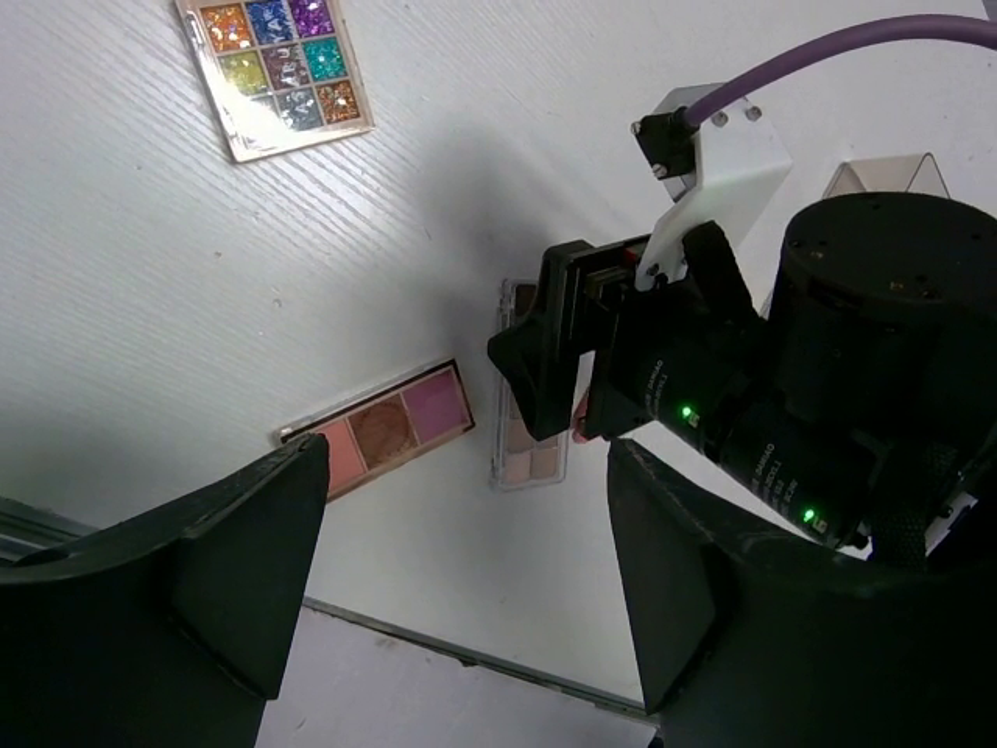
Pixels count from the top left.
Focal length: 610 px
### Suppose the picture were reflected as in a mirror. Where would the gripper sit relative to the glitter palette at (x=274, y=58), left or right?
Left.

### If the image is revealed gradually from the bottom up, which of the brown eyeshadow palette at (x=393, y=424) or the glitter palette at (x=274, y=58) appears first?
The brown eyeshadow palette.

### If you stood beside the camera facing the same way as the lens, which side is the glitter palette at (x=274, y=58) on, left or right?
Left.

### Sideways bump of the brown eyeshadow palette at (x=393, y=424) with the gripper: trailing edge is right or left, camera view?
Right.

